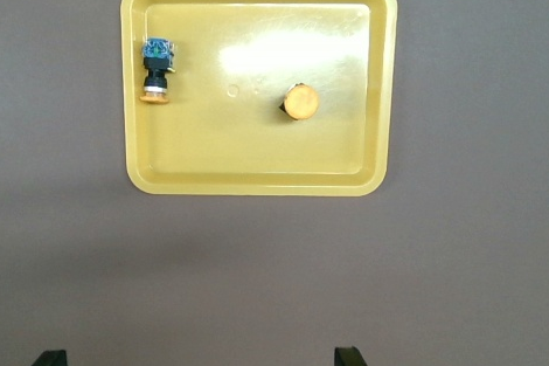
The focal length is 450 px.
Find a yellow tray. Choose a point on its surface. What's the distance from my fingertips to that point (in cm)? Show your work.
Where the fingertips would meet: at (202, 357), depth ≈ 16.4 cm
Yellow tray: at (250, 38), depth ≈ 57.5 cm
Forward = object depth - fingertip depth = 57.5 - 16.4 = 41.1 cm
Right of the fingertips ≈ 3.5 cm
Down from the fingertips ≈ -25.6 cm
Distance = √(forward² + right² + down²) = √(41.1² + 3.5² + (-25.6)²) = 48.5 cm
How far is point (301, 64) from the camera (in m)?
0.578
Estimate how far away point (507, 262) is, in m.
0.616
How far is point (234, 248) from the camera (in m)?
0.630
